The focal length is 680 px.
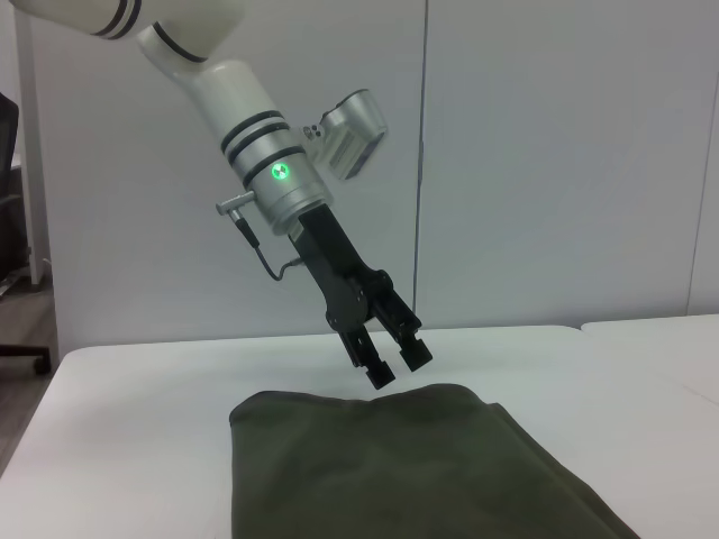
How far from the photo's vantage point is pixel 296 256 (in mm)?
791

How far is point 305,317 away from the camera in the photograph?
810 millimetres

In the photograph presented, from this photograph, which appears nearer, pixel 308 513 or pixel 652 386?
pixel 308 513

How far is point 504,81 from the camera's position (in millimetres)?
805

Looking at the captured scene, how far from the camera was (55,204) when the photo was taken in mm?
716

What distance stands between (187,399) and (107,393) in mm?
76

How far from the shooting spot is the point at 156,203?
74.0cm

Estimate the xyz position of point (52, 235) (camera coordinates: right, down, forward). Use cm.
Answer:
(-32.9, -3.8, 72.1)

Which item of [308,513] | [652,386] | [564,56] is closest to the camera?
[308,513]

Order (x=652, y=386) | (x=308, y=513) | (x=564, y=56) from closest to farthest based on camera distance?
(x=308, y=513) < (x=652, y=386) < (x=564, y=56)

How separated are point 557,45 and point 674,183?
9.77 inches

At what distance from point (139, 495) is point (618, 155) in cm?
68.7

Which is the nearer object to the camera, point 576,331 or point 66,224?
point 66,224

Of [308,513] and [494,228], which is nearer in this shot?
[308,513]

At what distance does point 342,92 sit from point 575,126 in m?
0.296

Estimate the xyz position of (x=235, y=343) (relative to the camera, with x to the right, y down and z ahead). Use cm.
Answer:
(-14.9, 8.1, 77.3)

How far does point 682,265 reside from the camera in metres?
0.930

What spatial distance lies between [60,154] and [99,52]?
0.111 metres

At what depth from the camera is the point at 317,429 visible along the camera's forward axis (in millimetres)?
539

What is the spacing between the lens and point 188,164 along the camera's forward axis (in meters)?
0.738

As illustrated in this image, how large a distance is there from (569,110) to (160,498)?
639mm

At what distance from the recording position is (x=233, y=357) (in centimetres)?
72.9

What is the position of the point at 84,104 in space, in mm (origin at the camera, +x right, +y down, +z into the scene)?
(-287, -170, 700)
